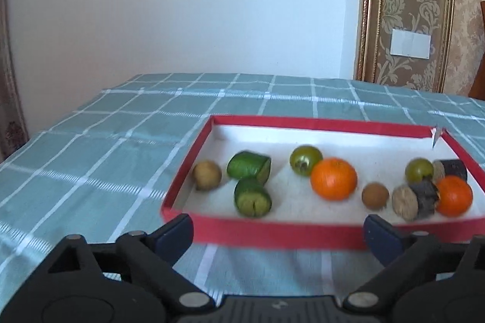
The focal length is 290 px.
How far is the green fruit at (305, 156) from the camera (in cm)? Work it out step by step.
True size ≈ 3.1 cm
Edge pixels: (295, 171), (314, 146)
Size in pixels = √((314 − 295)² + (171 − 146)²) = 31 px
Depth = focal length × true size ÷ size in pixels = 290 × 3.1 ÷ 31 = 29.0 cm
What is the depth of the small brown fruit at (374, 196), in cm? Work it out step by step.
True size ≈ 2.6 cm
Edge pixels: (369, 209), (380, 183)
Size in pixels = √((380 − 369)² + (209 − 183)²) = 28 px
Depth = focal length × true size ÷ size in pixels = 290 × 2.6 ÷ 28 = 26.9 cm
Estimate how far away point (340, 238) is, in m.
0.199
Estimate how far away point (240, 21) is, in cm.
81.8
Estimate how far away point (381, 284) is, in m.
0.066
